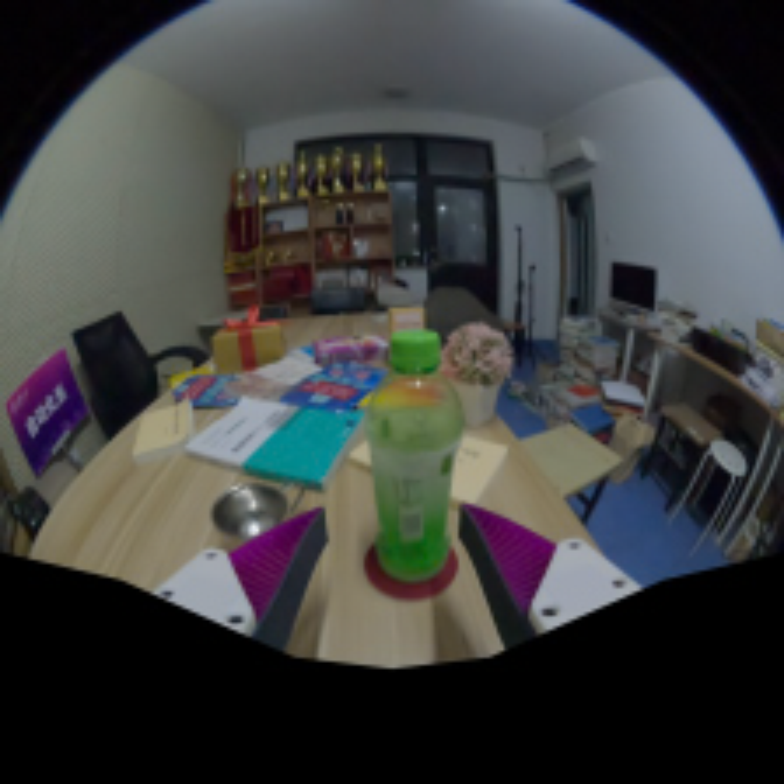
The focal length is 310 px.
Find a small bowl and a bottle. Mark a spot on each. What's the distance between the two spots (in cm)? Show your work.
Small bowl: pixel (243, 512), depth ≈ 26.2 cm
Bottle: pixel (414, 421), depth ≈ 17.6 cm
Gap in the image plane ≈ 19.4 cm
Depth gap = 26.2 − 17.6 = 8.6 cm
Total distance = √(gap in the image plane² + depth gap²) = √(19.4² + 8.6²) = 21.2 cm
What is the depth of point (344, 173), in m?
2.595
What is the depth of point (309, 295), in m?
2.996
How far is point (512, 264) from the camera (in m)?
3.288
